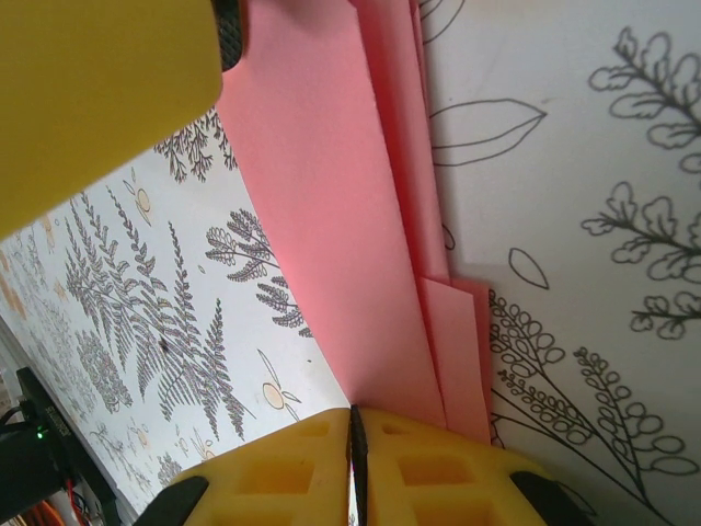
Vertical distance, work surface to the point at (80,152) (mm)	42
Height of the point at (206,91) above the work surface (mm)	26
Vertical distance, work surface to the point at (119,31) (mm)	36
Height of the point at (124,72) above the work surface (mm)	36
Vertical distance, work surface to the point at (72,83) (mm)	41
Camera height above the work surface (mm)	57
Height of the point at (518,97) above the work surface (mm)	0
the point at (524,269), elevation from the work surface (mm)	0
